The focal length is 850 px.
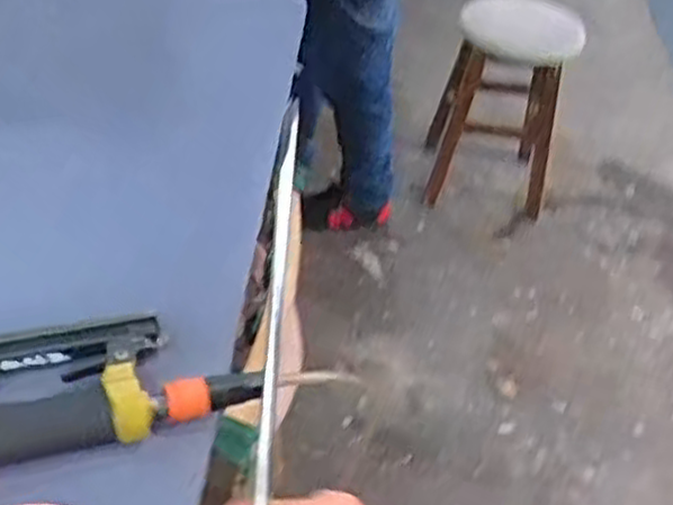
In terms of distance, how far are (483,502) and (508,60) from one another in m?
1.122

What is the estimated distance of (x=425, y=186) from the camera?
2509mm

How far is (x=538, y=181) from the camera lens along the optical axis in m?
2.237

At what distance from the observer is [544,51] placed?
202.6 centimetres

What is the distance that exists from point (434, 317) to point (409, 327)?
0.056m

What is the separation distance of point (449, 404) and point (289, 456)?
12.69 inches

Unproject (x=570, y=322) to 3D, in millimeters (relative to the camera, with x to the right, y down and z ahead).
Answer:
(479, 145, 1755)

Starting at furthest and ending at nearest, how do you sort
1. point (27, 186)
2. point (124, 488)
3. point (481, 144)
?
1. point (481, 144)
2. point (27, 186)
3. point (124, 488)

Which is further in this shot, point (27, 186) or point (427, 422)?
point (427, 422)

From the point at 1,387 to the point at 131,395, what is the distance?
9.7 cm

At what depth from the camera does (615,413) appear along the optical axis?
154.2cm

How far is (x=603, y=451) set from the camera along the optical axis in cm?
150.1

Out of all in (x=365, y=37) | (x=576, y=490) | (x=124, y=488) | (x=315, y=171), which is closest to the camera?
(x=124, y=488)

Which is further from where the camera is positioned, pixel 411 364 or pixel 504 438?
pixel 411 364

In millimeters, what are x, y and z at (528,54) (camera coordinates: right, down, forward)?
(452, -466, 2040)

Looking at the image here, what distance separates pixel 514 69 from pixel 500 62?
0.057 meters

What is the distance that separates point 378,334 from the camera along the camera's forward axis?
172.4cm

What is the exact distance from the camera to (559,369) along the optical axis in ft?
5.325

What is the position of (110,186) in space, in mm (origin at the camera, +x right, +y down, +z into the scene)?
(-210, -61, 780)

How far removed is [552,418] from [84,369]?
44.70 inches

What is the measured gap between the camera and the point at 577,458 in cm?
149.8

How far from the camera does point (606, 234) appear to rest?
2.065m

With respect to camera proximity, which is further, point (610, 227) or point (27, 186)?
point (610, 227)
